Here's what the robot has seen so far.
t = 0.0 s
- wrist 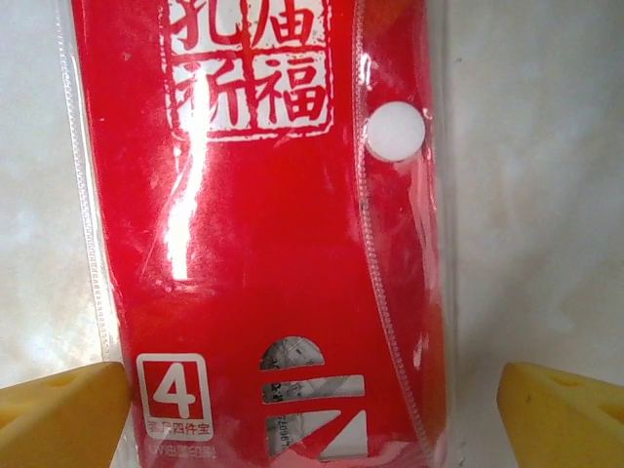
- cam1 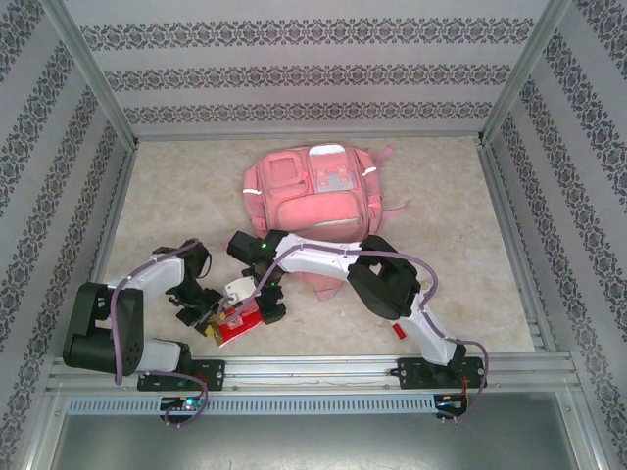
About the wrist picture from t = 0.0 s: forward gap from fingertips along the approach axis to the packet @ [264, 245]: 0.010 m
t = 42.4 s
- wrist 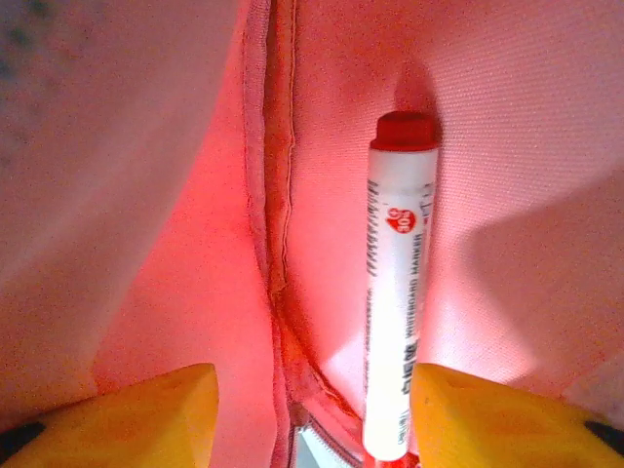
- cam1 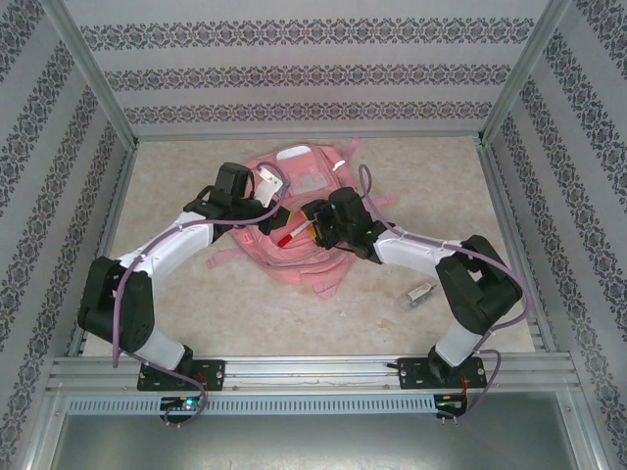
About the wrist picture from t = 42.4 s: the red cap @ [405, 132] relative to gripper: right: 0.020 m, up: 0.057 m, forward: 0.016 m
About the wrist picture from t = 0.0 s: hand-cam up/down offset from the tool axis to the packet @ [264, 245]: up: 0.032 m
